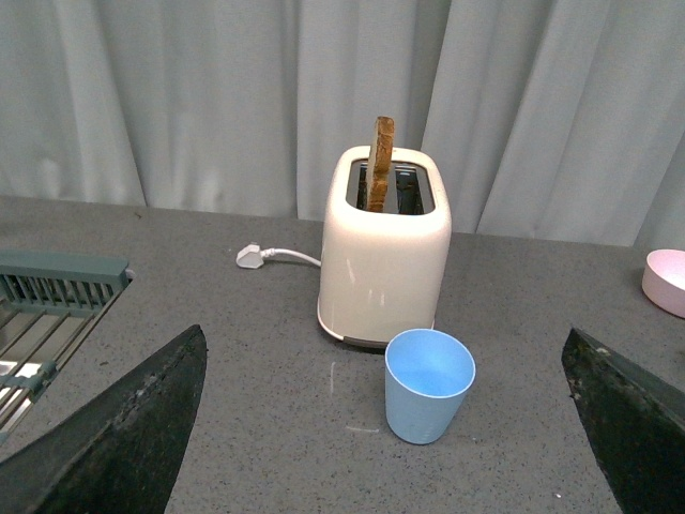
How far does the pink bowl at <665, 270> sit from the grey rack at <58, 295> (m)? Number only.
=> 0.886
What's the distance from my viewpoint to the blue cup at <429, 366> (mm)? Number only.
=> 415
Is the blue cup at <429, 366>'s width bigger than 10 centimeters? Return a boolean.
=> false
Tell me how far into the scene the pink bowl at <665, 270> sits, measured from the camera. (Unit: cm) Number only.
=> 62.9
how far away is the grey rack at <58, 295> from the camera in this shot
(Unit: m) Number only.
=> 0.604
